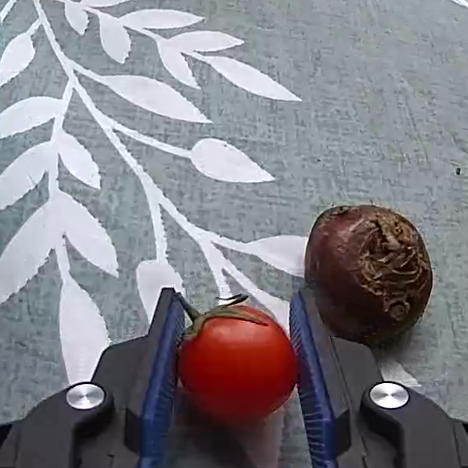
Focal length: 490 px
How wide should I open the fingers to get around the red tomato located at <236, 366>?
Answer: Something like 2.5 centimetres.
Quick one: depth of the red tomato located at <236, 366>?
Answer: It's about 9.6 centimetres away.
